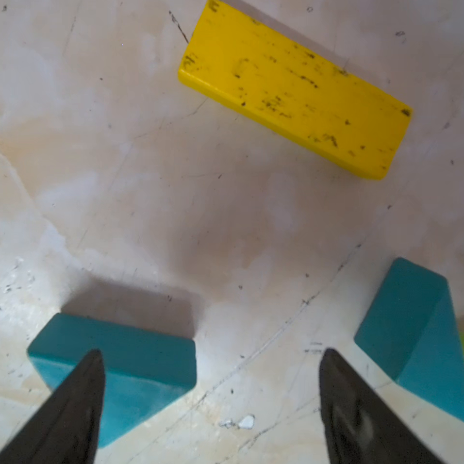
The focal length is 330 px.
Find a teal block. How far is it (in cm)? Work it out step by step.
Position in the image: (151, 375)
Opposite edges: (89, 319), (155, 413)
Size in pixels = sqrt((155 - 89)^2 + (413 - 319)^2) = 115 px
Actual size: about 4.3 cm
Distance = focal length * actual size / size in pixels = 330 * 4.3 / 115 = 12.3 cm
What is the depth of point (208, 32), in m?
0.126
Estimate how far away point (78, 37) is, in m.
0.134
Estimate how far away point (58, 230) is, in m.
0.136
